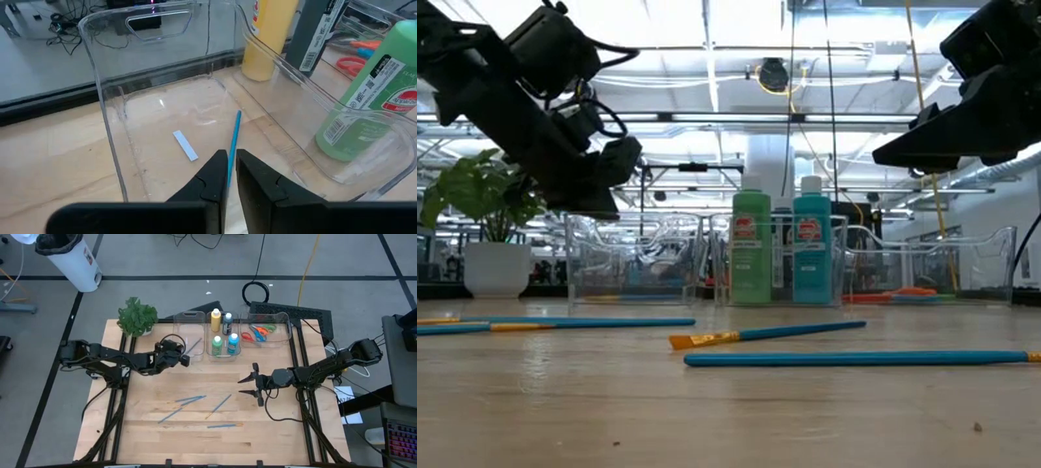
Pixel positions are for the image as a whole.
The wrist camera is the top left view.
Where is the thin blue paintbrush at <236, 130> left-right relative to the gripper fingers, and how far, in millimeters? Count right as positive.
21
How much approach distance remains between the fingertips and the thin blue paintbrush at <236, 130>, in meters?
0.143
